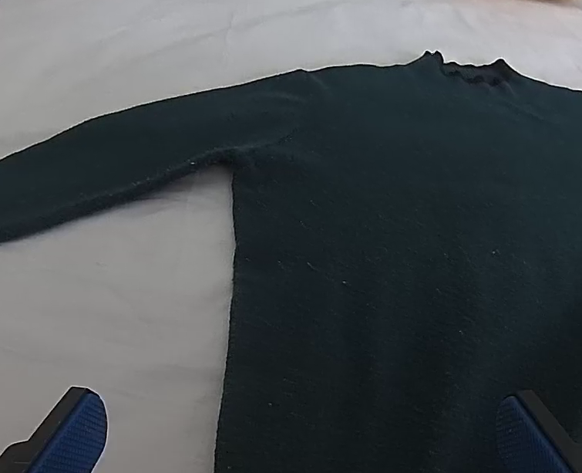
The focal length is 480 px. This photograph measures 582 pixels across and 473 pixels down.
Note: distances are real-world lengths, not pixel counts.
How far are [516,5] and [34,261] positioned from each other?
3.718 feet

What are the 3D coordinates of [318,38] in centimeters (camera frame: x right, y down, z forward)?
(4.9, -36.4, 82.6)

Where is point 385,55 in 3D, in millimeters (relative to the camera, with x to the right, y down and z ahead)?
(159, -308, 762)

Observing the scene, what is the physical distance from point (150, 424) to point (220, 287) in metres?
0.138

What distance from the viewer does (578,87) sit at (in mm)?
676

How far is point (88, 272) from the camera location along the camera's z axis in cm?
41.2

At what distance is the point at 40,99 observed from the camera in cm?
66.7

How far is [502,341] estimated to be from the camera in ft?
1.108

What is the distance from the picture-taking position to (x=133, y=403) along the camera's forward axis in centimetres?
32.1

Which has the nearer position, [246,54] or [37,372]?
[37,372]

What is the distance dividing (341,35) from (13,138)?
592mm

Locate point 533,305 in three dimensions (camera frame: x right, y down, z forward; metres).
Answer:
(0.203, 0.056, 0.360)

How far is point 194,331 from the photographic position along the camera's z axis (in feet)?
1.226

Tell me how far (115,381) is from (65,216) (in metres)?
0.206

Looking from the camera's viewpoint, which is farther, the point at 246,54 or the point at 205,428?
the point at 246,54

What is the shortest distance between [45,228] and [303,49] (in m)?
0.538

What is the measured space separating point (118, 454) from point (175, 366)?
8.3cm

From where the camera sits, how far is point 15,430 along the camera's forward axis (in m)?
0.294

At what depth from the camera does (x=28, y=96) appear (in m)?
0.676

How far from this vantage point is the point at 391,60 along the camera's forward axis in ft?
2.447
